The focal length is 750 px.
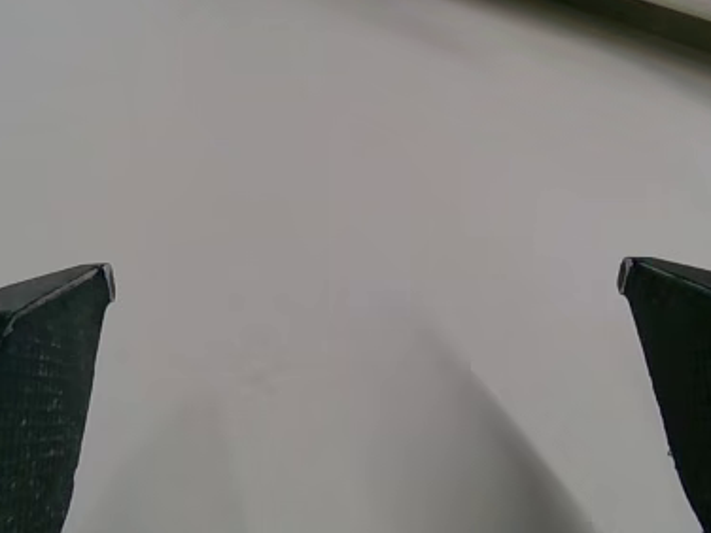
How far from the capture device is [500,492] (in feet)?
0.368

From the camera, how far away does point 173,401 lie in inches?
4.57

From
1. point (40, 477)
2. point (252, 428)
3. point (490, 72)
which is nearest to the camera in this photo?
point (40, 477)

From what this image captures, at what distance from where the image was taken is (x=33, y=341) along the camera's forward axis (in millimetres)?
77

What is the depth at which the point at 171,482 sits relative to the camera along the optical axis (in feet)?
0.343

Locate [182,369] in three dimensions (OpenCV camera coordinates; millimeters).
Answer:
(-28, 17, 122)

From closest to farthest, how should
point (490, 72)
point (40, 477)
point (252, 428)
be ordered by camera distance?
point (40, 477)
point (252, 428)
point (490, 72)

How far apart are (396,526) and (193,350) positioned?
0.147ft

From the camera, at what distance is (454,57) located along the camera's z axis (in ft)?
0.848

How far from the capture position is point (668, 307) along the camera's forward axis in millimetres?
93

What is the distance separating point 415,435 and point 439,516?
0.015m

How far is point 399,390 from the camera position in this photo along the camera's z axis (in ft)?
0.414

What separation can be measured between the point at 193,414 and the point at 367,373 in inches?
1.20

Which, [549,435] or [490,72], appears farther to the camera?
[490,72]

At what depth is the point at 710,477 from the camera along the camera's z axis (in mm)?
82

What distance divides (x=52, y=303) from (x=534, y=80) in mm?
206

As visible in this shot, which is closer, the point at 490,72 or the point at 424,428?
the point at 424,428

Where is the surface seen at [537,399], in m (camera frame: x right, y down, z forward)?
(0.031, 0.023, 0.128)

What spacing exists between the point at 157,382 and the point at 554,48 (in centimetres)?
21.9

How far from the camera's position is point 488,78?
248 mm

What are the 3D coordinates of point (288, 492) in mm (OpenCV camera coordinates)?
(-10, 32, 107)

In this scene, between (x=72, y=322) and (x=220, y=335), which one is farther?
(x=220, y=335)

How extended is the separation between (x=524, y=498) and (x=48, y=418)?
6.9cm
